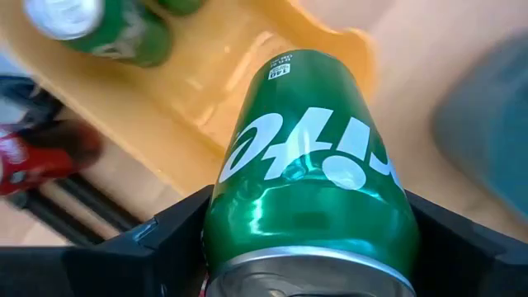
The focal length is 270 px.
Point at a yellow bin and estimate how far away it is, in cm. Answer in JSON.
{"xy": [163, 108], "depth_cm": 32.1}
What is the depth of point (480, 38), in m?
0.30
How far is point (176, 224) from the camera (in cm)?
7.3
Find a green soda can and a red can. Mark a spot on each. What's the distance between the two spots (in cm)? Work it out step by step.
Green soda can: at (310, 227), depth ≈ 6.3 cm
Red can: at (48, 151), depth ≈ 26.1 cm
Gap in the image plane ≈ 22.7 cm
Depth gap = 26.1 − 6.3 = 19.8 cm
Distance = √(gap in the image plane² + depth gap²) = √(22.7² + 19.8²) = 30.1 cm
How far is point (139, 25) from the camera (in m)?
0.24
